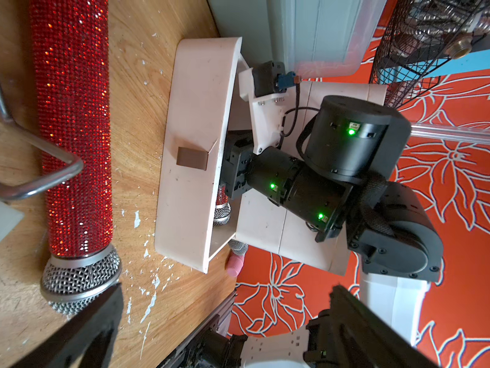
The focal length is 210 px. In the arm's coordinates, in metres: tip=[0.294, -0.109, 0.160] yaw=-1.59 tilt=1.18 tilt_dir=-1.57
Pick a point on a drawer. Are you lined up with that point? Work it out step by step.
Drawer: at (194, 127)
Spot straight below the gripper: (58, 228)
Error right in the picture ≈ 0.151 m
Error up in the picture ≈ 0.033 m
Picture right, in the arm's axes = (cos(yaw), sin(yaw)) = (cos(-1.59), sin(-1.59)) = (-0.019, -1.000)
Picture up, in the arm's axes = (-sin(yaw), cos(yaw)) = (1.000, -0.019)
Move = error right × picture right + error up × picture up = 0.151 × (-0.019, -1.000) + 0.033 × (1.000, -0.019) = (0.030, -0.152) m
New position = tip + move = (0.294, -0.109) + (0.030, -0.152) = (0.324, -0.261) m
Length of the move = √(0.030² + (-0.152)²) = 0.155 m
Lined up (within 0.02 m)? 0.155 ≥ 0.02, so no
